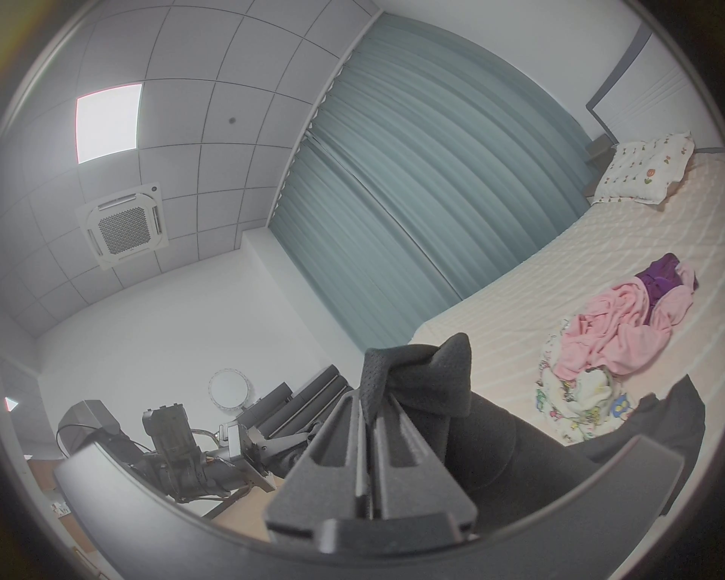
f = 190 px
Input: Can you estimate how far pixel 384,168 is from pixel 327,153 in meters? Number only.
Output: 0.75
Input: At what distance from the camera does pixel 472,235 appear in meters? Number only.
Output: 1.45
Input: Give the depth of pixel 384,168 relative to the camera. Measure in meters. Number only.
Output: 1.63
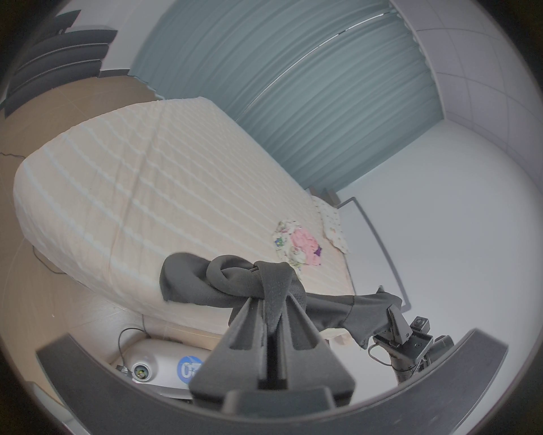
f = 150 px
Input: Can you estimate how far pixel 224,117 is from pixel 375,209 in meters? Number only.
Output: 1.85
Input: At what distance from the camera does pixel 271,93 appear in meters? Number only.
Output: 1.27
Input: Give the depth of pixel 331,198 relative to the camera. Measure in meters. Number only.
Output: 2.00
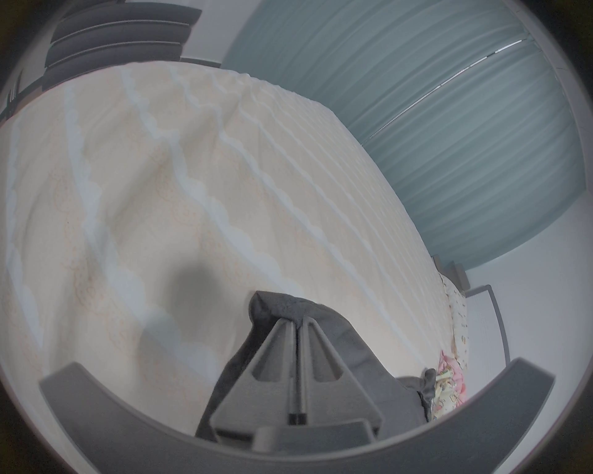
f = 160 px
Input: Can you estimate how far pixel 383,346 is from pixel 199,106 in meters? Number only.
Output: 0.38
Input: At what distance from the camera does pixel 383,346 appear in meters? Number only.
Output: 0.17
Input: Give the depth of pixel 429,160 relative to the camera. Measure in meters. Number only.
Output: 0.93
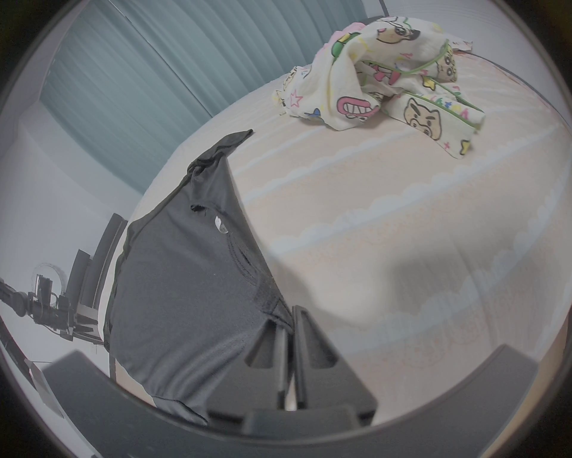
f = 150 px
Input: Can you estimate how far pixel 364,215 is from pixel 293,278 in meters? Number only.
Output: 0.07
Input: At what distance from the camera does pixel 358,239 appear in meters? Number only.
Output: 0.10
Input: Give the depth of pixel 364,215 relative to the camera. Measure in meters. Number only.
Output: 0.10
